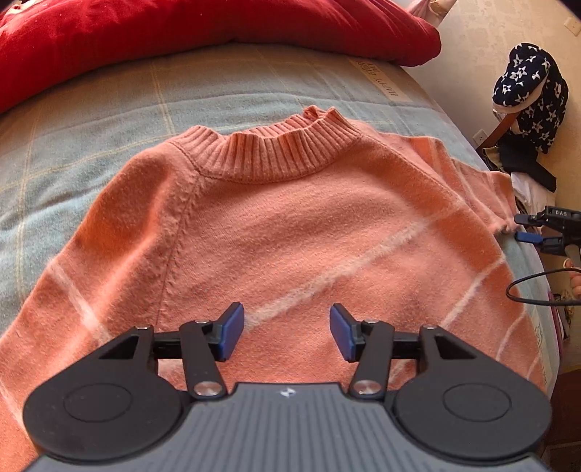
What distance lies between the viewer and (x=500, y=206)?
37.0 cm

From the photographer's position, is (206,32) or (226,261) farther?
(206,32)

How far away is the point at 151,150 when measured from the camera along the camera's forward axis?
0.172 metres

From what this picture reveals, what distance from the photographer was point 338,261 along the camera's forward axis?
19.8 centimetres

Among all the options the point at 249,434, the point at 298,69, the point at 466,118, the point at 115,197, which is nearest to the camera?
the point at 249,434

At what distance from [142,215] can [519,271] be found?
510 mm

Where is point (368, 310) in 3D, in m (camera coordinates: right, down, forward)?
(0.057, 0.046, 0.181)

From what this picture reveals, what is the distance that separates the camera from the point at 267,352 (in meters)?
0.155

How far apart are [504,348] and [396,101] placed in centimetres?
42.4

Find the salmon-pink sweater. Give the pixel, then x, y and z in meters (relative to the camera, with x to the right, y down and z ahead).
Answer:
(290, 225), at (0.003, -0.014, 0.202)

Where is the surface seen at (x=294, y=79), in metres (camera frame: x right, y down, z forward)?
(0.010, -0.229, 0.325)

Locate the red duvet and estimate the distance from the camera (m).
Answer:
(181, 32), 0.251 m

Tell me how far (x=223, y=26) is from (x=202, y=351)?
0.393 metres

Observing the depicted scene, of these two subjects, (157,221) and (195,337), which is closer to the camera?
(195,337)

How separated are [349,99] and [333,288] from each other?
0.297m

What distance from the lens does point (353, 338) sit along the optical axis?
9.5cm

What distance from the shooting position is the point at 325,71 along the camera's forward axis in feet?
1.208

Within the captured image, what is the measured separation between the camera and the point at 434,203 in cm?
26.9

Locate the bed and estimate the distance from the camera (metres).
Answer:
[108, 108], 0.215 metres

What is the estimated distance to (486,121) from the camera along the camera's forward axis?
41.60 inches
